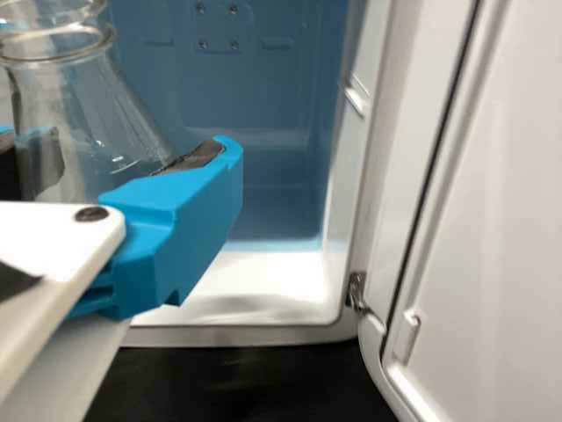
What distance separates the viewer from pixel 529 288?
151 millimetres

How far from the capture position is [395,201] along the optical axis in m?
0.209

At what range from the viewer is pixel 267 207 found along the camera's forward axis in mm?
416

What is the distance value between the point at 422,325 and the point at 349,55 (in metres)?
0.169

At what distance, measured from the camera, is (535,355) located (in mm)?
154

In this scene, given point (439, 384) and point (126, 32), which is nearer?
point (439, 384)

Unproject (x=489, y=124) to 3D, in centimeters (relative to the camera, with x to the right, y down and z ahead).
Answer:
(8.4, -3.5, 15.4)

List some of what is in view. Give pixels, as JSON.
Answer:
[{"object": "glass", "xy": [83, 123]}]

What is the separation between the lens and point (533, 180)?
0.465 feet

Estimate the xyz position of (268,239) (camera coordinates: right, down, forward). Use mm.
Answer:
(-9, 27, 369)

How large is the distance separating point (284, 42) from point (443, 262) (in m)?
0.279

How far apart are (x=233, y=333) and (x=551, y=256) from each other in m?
0.213

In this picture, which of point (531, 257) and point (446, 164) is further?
point (446, 164)

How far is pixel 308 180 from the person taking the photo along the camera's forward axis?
1.469 feet

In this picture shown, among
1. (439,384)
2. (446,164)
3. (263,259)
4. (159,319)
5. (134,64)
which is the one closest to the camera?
(446,164)

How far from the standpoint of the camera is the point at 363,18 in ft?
0.712

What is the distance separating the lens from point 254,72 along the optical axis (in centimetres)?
39.3

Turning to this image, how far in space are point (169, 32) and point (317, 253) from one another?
25.4 centimetres
